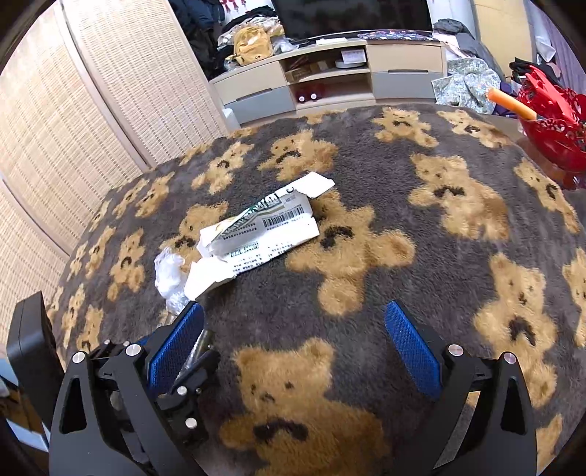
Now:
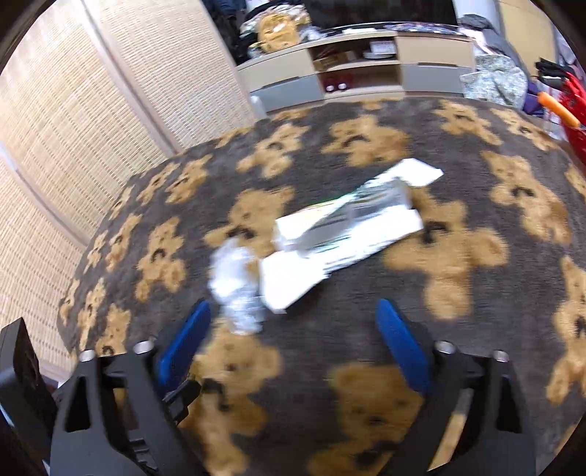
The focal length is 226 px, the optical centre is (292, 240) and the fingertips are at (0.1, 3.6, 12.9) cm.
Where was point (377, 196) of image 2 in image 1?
[279, 207]
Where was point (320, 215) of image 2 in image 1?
[229, 226]
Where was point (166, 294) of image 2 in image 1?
[130, 294]
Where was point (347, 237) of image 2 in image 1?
[256, 243]
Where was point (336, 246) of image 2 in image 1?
[246, 251]
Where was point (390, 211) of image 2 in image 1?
[296, 219]
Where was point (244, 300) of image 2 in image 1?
[178, 294]
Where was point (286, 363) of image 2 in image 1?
[204, 345]
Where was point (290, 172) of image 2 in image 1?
[230, 188]
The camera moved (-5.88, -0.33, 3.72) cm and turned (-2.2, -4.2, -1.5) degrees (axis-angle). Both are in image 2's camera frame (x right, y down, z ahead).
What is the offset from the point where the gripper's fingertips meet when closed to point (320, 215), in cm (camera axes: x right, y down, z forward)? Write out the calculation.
Match in image 1: (229, 226)
Lens distortion: small
Corrected for the turn = (229, 226) rotated by (2.2, 4.2, 1.5) degrees = (247, 216)
Disparity in x = 247 - 320 = -73 px
Pixels from centre = 247 - 292 = -45 px
Depth = (focal length × move right - pixels from centre × move ahead) / disparity = (226 × (-5.88) - (-45) × 3.72) / (-73) = (-1328.88 - (-167.4)) / (-73) = -1161.48 / (-73) = 15.9 cm
Right of the camera = (x - centre x) × depth / focal length = (320 - 292) × 15.9 / 226 = 2.0 cm
Down from the camera = (y - centre y) × depth / focal length = (215 - 240) × 15.9 / 226 = -1.8 cm
Offset = (right, down, depth) - fingertips = (2.0, -1.8, 15.9) - (0.1, 3.6, 12.9) = (1.9, -5.4, 3.0) cm
If I closed now, would that point be between the fingertips? no
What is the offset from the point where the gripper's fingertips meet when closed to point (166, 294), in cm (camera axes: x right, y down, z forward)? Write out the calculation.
Match in image 1: (130, 294)
Lens distortion: too large to triangulate
Depth ≈ 21.3 cm
Right of the camera ≈ -13.7 cm
Down from the camera ≈ 5.9 cm
Offset = (right, down, depth) - fingertips = (-13.7, 5.9, 21.3) - (0.1, 3.6, 12.9) = (-13.8, 2.3, 8.4) cm
If I closed now, would that point be between the fingertips? no
